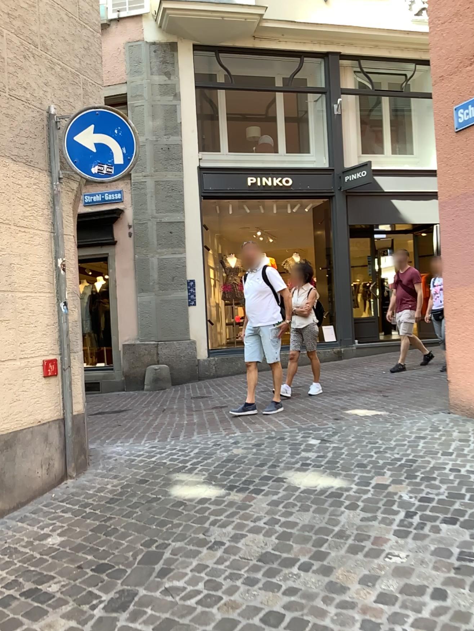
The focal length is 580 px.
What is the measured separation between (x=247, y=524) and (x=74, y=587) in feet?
3.09

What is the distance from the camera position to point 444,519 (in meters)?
2.95

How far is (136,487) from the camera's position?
391 cm

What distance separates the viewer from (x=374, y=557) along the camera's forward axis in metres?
2.67

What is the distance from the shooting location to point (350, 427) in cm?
465

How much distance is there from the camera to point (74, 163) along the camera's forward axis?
4242 millimetres

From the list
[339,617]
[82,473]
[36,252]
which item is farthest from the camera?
[82,473]

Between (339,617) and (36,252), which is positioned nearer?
(339,617)

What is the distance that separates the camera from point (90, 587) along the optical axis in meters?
2.70

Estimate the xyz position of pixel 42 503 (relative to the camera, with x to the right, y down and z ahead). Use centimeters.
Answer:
(-127, 122, 377)

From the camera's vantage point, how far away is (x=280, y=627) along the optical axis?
7.33ft

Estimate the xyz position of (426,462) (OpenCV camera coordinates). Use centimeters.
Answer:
(123, 96, 374)

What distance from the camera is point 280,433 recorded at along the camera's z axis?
472 cm

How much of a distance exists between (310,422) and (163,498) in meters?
1.67

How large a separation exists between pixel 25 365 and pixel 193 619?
7.07ft

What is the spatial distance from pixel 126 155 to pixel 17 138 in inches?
29.4

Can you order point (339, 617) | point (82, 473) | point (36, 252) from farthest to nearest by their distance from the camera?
point (82, 473), point (36, 252), point (339, 617)

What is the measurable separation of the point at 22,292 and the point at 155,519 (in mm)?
1726

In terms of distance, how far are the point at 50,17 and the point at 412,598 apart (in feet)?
14.8

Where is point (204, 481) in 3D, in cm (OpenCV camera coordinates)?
(-22, 111, 384)

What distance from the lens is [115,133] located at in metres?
4.24

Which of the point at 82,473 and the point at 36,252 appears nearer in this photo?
the point at 36,252
